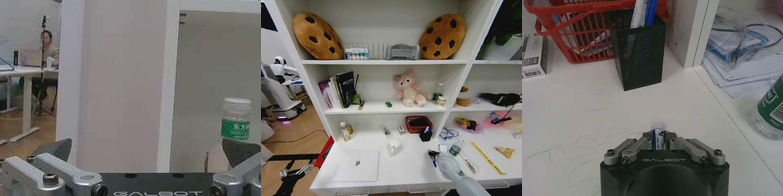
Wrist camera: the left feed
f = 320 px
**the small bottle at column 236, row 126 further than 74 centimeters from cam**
No

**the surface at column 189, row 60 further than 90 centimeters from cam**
No

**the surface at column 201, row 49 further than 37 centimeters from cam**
Yes

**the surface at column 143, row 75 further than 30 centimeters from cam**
Yes

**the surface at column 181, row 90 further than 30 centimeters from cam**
Yes

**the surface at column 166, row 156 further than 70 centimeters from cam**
No

